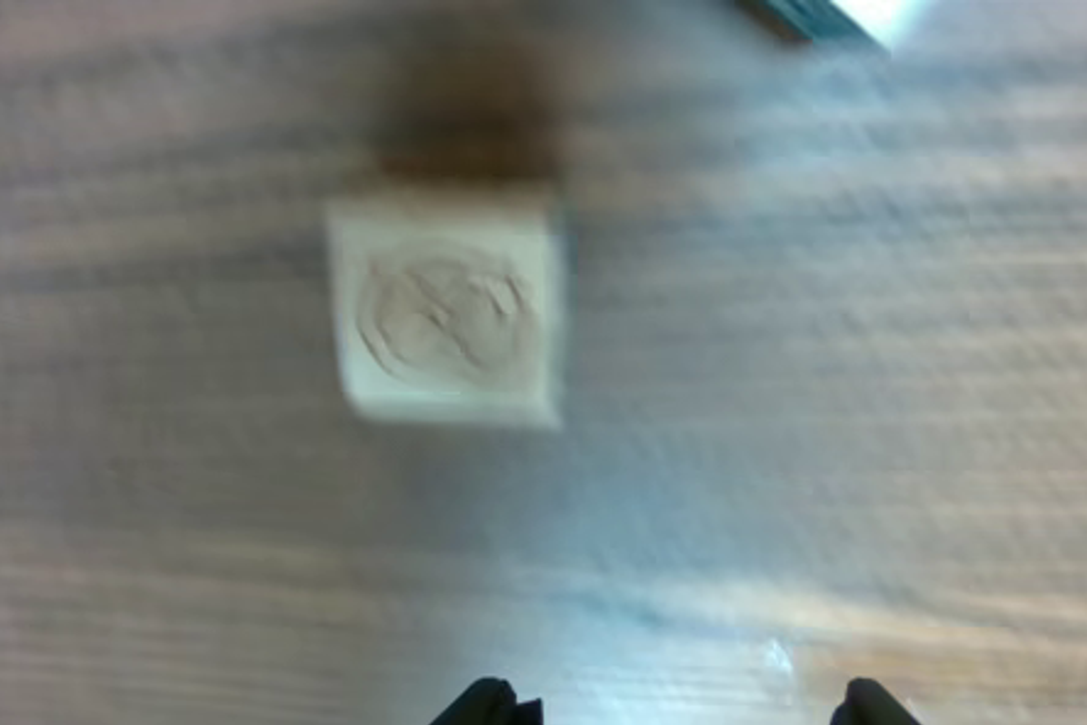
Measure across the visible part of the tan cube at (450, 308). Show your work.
Real size: about 3.1 cm
Endpoints: (334, 308), (564, 308)
Apparent size = 564 - 334 = 230 px
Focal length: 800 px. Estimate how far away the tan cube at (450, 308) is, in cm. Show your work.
Depth = focal length * real size / apparent size = 800 * 3.1 / 230 = 10.8 cm
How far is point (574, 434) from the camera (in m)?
0.151
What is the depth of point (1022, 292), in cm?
14.4
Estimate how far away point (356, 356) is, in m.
0.111
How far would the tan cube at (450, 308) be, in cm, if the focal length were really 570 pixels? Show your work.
Depth = focal length * real size / apparent size = 570 * 3.1 / 230 = 7.7 cm
